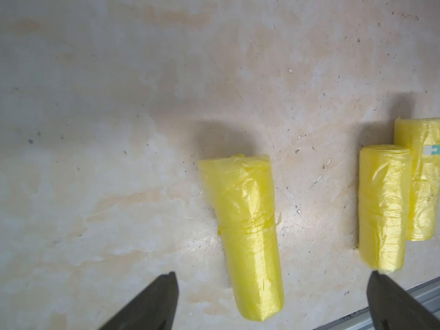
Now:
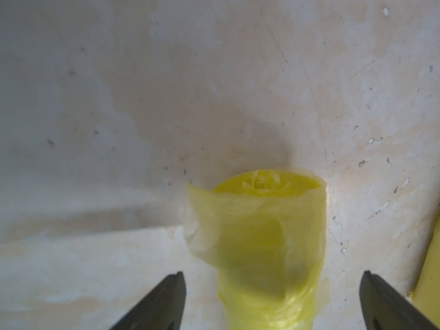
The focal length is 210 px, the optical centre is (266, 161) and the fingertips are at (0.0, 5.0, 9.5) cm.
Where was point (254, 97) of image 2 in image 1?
[228, 119]
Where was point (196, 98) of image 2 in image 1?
[197, 122]
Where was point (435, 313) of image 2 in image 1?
[370, 249]
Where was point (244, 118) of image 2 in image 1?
[224, 130]
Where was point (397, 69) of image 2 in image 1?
[305, 97]
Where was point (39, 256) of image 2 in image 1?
[113, 221]
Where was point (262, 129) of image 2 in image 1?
[234, 136]
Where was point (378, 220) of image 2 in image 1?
[317, 188]
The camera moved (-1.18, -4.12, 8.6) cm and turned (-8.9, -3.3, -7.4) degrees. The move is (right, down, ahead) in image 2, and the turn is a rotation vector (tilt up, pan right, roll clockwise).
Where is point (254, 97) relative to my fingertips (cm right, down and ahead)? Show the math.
Same point in image 1: (228, 119)
Lens distortion: small
Corrected for the turn = (228, 119) rotated by (8.9, 3.3, 7.4) degrees = (247, 80)
Disparity in y = 80 - 97 = -17 px
Pixels from centre = 80 - 161 = -81 px
Depth = (focal length * move down - pixels from centre * move ahead) / disparity = (210 * (-4.12) - (-81) * 8.6) / (-17) = (-865.2 - (-696.6)) / (-17) = -168.6 / (-17) = 9.9 cm
Right of the camera: about -0.6 cm
Down from the camera: about -2.8 cm
From the fingertips = (right, down, depth) - fingertips = (-0.6, -2.8, 9.9) - (0.0, 5.0, 9.5) = (-0.6, -7.8, 0.4) cm
Between the fingers? no
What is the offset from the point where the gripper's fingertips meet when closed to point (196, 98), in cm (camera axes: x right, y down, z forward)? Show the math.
Same point in image 1: (197, 122)
Lens distortion: small
Corrected for the turn = (197, 122) rotated by (8.9, 3.3, 7.4) degrees = (215, 80)
Disparity in x = 215 - 196 = 19 px
Pixels from centre = 215 - 266 = -51 px
Depth = (focal length * move right - pixels from centre * move ahead) / disparity = (210 * (-1.18) - (-51) * 8.6) / 19 = (-247.8 - (-438.6)) / 19 = 190.8 / 19 = 10.0 cm
Right of the camera = (x - centre x) * depth / focal length = (196 - 266) * 10.0 / 210 = -3.3 cm
Down from the camera = (y - centre y) * depth / focal length = (98 - 161) * 10.0 / 210 = -3.0 cm
From the fingertips = (right, down, depth) - fingertips = (-3.3, -3.0, 10.0) - (0.0, 5.0, 9.5) = (-3.3, -8.0, 0.5) cm
Between the fingers? no
